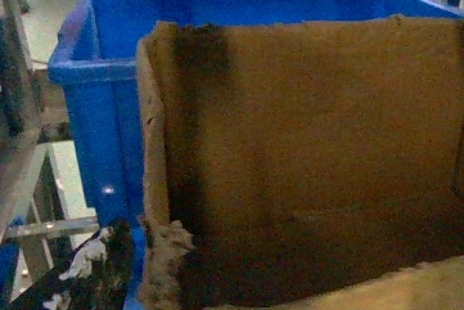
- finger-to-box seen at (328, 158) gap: 38.2 cm
